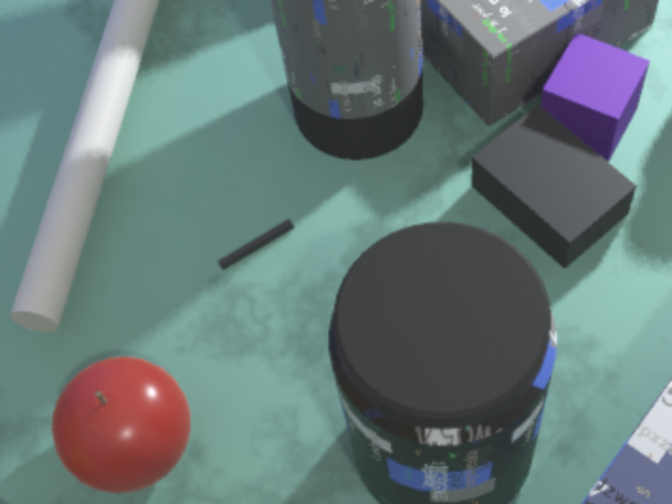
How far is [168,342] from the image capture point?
567 mm

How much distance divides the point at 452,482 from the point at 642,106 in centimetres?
28.3

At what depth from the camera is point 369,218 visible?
0.59 m

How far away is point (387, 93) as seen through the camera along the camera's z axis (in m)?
0.57

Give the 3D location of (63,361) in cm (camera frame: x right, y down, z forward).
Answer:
(-14.2, 5.7, 56.7)

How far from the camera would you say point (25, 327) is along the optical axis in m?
0.57

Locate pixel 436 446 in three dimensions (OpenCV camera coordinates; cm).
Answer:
(3.7, 7.2, 39.4)

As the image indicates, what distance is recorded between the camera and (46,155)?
63.3cm

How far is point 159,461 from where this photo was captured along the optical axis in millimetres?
495

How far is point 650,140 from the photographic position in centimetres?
60.0

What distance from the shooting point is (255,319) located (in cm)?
56.8

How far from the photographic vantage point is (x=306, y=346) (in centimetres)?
55.8

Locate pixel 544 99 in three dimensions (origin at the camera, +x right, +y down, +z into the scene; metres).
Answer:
(0.113, -0.083, 0.577)
